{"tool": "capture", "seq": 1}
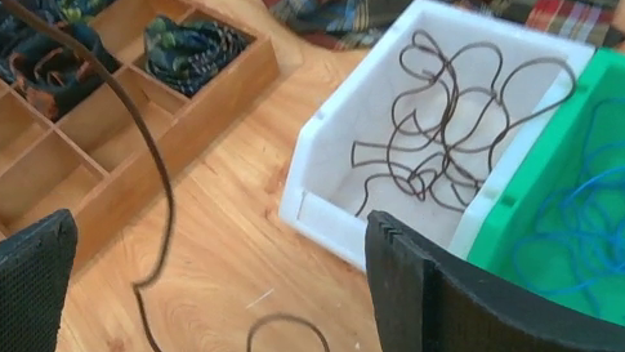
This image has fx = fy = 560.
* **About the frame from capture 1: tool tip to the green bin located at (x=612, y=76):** 29 cm
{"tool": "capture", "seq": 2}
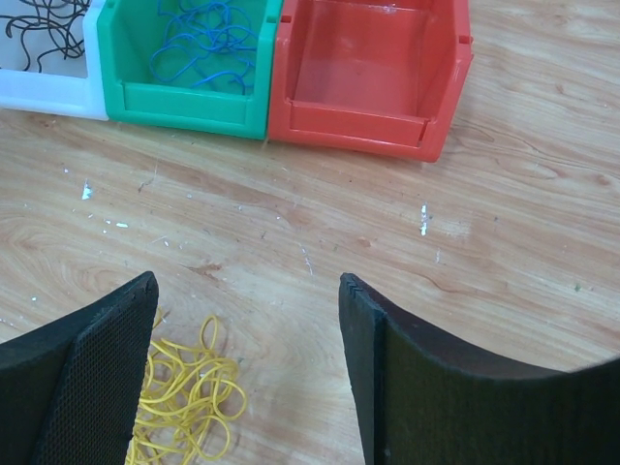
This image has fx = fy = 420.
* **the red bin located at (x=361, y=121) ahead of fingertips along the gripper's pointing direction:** 16 cm
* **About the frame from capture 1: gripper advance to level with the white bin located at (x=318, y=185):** 15 cm
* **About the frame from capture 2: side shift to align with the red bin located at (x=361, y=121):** 7 cm to the right
